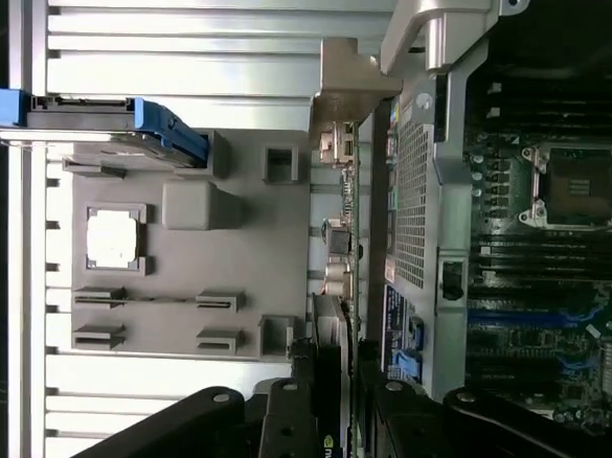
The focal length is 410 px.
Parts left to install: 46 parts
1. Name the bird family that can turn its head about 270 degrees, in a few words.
Owls
2. Measure how far the tray @ x=239, y=242 and the surface at x=552, y=349 are from each other.
0.295 m
3. Estimate depth: the tray @ x=239, y=242.
0.375 m
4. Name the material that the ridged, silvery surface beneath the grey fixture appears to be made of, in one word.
Metal
5. Less than 0.15 m from the camera: is that where the surface at x=557, y=404 is?
no
6. Is the surface at x=549, y=195 or is the surface at x=389, y=40 the farther one from the camera?
the surface at x=549, y=195
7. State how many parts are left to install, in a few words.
46 parts
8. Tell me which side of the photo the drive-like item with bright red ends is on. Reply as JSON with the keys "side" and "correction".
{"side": "left", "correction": "The ends are blue, not red."}
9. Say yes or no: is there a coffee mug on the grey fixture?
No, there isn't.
